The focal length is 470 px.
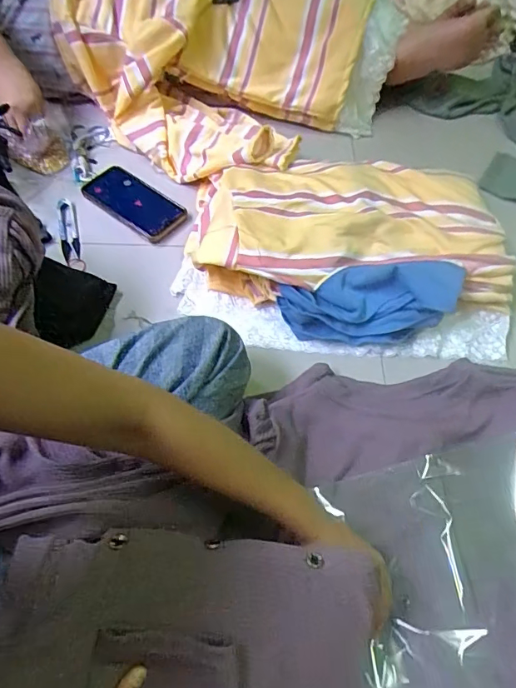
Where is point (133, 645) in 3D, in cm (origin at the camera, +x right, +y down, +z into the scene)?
(-9.1, 21.9, 34.5)

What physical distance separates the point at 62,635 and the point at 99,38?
0.786 m

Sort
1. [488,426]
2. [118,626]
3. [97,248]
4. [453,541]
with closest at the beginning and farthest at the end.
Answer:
[118,626] < [453,541] < [488,426] < [97,248]

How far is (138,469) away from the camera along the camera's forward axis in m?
0.406

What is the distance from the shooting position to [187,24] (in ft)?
2.387

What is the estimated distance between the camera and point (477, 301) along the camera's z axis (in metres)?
0.631

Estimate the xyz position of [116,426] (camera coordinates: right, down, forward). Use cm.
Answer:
(-9.3, 5.5, 31.3)

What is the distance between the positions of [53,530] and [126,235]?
463 millimetres

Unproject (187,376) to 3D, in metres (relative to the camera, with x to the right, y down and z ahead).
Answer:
(-0.069, 0.031, 0.463)

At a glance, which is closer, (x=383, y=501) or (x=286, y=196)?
(x=383, y=501)

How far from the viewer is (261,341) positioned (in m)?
0.644

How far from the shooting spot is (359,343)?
63.1 centimetres

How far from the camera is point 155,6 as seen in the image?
73.4 cm

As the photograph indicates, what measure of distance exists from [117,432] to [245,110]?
72.4cm

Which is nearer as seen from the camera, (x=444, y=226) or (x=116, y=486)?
(x=116, y=486)

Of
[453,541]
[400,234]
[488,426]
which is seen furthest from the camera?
[400,234]

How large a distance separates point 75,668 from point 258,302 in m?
0.445

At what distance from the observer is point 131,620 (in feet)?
1.160

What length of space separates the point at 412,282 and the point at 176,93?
0.537 metres

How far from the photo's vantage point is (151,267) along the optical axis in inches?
26.83

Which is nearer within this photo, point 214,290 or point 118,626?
point 118,626

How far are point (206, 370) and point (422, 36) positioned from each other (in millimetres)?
731

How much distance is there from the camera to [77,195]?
729 millimetres
